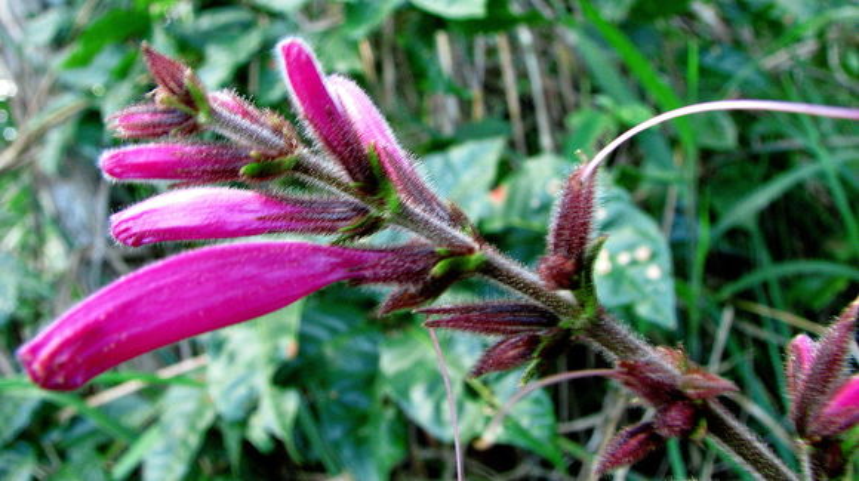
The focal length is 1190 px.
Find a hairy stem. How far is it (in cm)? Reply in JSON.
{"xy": [545, 296], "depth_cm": 10.6}
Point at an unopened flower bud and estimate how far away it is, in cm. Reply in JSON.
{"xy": [322, 110], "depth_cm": 10.4}
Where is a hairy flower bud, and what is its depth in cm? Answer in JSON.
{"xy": [230, 216], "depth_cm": 10.4}
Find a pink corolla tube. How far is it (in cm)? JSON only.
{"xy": [184, 305], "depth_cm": 10.0}
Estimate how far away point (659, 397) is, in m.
0.108
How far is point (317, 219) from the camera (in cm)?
10.5
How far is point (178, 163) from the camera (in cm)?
10.5
